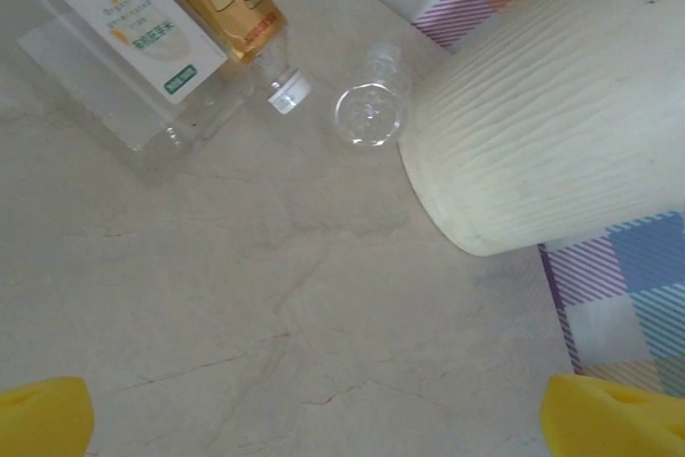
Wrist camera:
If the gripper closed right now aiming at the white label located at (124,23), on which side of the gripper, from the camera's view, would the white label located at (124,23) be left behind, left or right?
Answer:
left
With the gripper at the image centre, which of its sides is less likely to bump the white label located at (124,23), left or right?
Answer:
right
